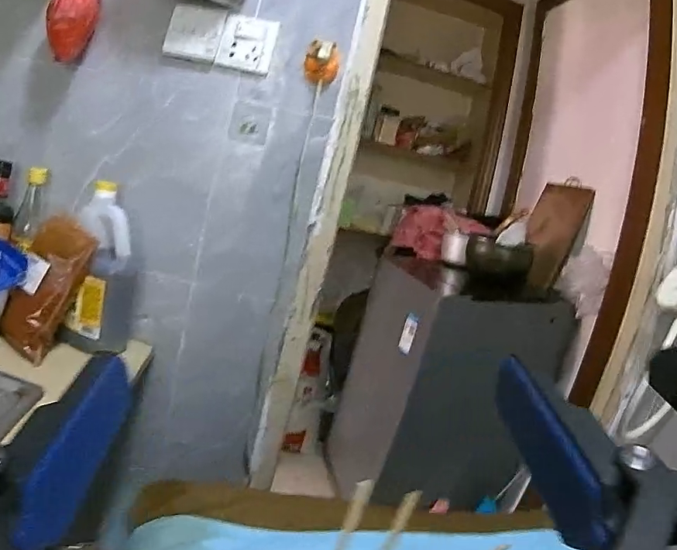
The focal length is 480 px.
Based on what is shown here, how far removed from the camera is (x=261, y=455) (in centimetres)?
82.9

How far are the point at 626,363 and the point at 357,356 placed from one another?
93.5 centimetres

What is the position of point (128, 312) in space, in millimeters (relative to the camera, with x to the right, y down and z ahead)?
(-320, 63, 679)

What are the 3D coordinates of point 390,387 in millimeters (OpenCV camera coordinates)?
(151, 329, 1356)

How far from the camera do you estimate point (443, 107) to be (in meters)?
2.095

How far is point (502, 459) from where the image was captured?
1.358m

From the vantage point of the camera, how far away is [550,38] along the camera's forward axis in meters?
1.692

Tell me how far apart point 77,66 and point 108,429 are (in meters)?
0.744

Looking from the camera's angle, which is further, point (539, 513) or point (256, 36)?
point (256, 36)

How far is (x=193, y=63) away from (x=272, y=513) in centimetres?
62.8

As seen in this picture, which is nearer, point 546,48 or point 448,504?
point 448,504

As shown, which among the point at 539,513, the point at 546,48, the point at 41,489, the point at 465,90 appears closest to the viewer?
the point at 41,489

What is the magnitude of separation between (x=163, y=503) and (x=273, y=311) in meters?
0.409

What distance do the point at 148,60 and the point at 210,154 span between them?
185 millimetres

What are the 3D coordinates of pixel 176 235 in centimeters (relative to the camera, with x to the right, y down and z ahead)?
(-25.3, -5.9, 71.6)

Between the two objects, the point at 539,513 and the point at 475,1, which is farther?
the point at 475,1

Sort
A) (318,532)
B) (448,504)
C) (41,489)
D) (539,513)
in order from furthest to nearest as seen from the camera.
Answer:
(448,504), (539,513), (318,532), (41,489)

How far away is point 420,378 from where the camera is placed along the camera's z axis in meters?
1.224

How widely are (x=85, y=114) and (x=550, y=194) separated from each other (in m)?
1.459

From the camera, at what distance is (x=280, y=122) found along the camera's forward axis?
70.1cm

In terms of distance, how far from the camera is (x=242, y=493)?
43.9 cm

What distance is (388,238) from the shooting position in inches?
80.38

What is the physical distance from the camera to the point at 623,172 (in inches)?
47.51
